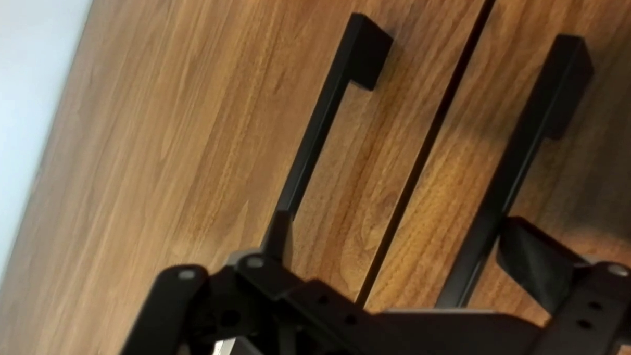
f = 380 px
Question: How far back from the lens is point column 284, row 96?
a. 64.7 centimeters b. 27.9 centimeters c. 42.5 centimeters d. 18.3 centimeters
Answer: b. 27.9 centimeters

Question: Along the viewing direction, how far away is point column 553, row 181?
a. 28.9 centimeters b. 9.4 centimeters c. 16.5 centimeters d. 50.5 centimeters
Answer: c. 16.5 centimeters

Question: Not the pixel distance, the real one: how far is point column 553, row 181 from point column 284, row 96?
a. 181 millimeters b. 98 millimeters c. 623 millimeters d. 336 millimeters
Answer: a. 181 millimeters

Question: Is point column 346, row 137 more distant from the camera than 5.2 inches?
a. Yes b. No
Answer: a. Yes

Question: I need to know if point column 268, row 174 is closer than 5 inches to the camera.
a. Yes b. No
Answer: b. No

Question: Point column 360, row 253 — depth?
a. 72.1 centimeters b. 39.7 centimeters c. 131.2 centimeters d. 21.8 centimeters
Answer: d. 21.8 centimeters

